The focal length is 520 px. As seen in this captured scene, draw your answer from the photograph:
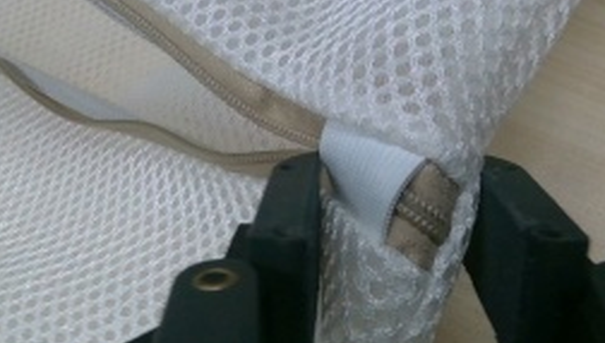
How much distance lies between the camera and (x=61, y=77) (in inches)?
7.59

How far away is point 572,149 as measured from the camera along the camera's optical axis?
0.144 meters

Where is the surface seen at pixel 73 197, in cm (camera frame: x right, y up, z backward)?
(-6.8, -0.8, -16.3)

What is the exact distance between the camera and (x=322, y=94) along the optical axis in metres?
0.099

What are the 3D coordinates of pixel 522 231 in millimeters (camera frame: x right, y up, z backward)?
(31, -8, -71)

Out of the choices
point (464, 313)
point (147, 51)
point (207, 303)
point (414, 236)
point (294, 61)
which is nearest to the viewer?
point (207, 303)

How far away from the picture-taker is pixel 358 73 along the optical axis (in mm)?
96

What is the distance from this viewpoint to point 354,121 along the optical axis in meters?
0.095

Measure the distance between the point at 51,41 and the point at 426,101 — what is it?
0.164 metres

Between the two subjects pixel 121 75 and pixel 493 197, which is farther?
pixel 121 75

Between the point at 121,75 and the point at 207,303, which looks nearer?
the point at 207,303

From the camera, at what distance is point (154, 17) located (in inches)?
4.88

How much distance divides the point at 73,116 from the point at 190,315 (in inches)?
5.33

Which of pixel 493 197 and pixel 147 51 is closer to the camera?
pixel 493 197

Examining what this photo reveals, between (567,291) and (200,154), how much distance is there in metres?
0.110

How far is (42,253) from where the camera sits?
15.5cm

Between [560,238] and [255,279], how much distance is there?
0.041m

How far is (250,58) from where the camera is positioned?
0.375 feet

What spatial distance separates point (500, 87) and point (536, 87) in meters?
0.069

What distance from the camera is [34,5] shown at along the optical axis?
21.2 cm

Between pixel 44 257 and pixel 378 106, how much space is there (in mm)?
111

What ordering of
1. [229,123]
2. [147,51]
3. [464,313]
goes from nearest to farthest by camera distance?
[464,313], [229,123], [147,51]

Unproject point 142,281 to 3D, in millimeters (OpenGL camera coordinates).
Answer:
(-40, -28, -135)
